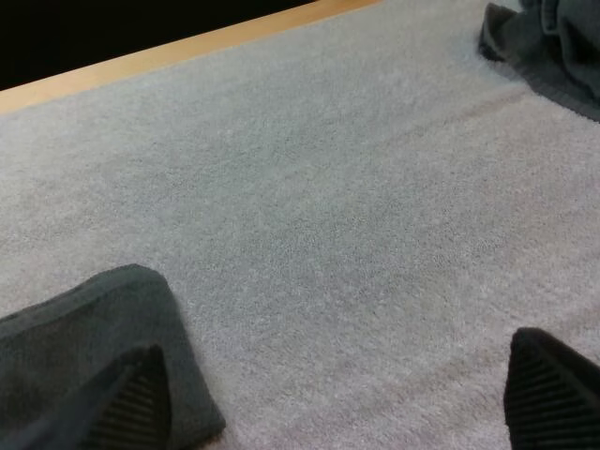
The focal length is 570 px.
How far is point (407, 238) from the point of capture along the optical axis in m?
0.42

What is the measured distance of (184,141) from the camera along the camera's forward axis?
53.5 centimetres

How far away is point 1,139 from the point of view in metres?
0.56

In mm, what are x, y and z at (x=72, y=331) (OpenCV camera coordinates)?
(-145, 58, 347)

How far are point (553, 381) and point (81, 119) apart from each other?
57.6cm

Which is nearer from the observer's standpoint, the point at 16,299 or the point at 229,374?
the point at 229,374

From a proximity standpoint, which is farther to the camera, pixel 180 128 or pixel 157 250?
pixel 180 128

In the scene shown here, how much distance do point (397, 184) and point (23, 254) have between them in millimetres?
301

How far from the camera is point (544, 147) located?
1.550ft

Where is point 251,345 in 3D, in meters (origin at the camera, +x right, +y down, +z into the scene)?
(-0.039, 0.072, 0.371)

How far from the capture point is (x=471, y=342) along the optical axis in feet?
1.17

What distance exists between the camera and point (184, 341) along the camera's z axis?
328 mm

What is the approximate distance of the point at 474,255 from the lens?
1.320 feet

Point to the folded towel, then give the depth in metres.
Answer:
[80, 360], 0.332 metres

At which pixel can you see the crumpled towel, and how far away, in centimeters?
(548,42), 53.3 centimeters

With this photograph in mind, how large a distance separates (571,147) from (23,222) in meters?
0.46

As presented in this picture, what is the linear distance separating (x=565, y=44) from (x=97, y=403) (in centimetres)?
54.8

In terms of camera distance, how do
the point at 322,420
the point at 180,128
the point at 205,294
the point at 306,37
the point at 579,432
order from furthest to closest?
the point at 306,37 → the point at 180,128 → the point at 205,294 → the point at 322,420 → the point at 579,432

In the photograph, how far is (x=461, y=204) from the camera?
0.44m
